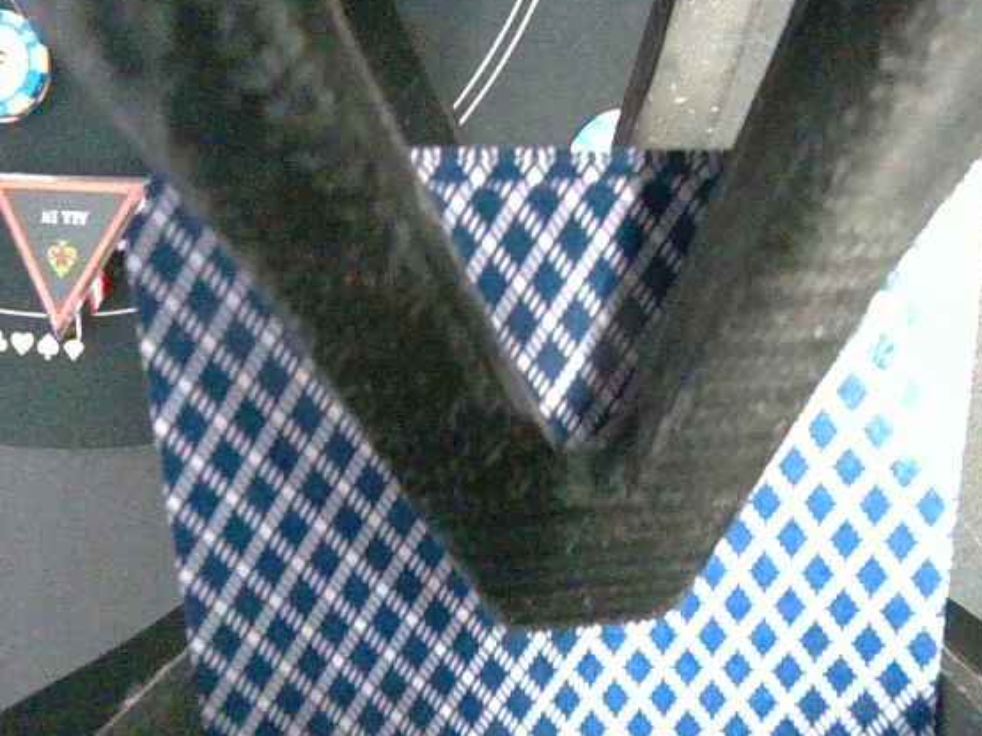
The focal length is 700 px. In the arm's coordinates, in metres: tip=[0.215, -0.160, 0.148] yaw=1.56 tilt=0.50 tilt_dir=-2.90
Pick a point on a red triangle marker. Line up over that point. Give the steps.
Red triangle marker: at (64, 220)
Where the gripper would land: (574, 559)
Offset right in the picture: about -0.203 m
Offset up in the picture: about 0.074 m
Picture right, in the arm's axes = (cos(yaw), sin(yaw)) = (cos(1.56), sin(1.56)) = (0.011, 1.000)
Picture up, in the arm's axes = (-sin(yaw), cos(yaw)) = (-1.000, 0.011)
Move = offset right * picture right + offset up * picture up = -0.203 * (0.011, 1.000) + 0.074 * (-1.000, 0.011) = (-0.076, -0.202) m
Goal = tip + move = (0.215, -0.160) + (-0.076, -0.202) = (0.139, -0.362) m
Length of the move = sqrt((-0.076)^2 + (-0.202)^2) = 0.216 m
Lined up before moving (within 0.02 m)? 0.216 >= 0.02, so no
